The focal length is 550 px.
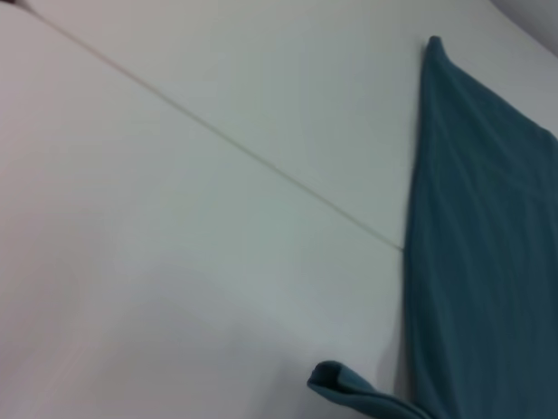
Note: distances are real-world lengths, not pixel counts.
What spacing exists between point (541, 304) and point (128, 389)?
13.26 inches

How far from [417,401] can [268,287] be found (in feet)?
0.356

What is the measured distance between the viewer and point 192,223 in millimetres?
299

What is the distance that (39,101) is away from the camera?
0.946 feet

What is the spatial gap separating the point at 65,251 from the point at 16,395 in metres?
0.066

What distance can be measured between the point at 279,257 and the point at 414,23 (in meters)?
0.403

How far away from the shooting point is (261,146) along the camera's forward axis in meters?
0.366

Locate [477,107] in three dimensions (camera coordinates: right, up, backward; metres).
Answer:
(0.199, 0.103, -0.563)

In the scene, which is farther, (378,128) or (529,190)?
(529,190)

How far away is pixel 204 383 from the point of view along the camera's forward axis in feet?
0.829

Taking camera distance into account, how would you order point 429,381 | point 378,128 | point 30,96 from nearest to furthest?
1. point 30,96
2. point 429,381
3. point 378,128

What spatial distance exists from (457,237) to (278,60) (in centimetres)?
19.3

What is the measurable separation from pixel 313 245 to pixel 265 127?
93 millimetres

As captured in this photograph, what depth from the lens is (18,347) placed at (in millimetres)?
218

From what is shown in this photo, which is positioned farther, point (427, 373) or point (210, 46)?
point (210, 46)

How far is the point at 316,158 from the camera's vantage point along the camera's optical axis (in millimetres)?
391

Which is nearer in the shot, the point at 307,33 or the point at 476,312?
the point at 476,312

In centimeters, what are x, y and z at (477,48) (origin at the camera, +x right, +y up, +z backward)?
(23.6, 19.2, -67.0)

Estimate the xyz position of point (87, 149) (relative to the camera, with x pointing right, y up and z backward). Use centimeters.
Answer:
(-10.0, 3.1, -28.8)

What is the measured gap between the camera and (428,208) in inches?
16.71

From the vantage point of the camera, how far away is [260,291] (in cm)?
29.9

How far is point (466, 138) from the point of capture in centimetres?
51.7

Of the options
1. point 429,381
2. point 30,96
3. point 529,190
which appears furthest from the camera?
point 529,190
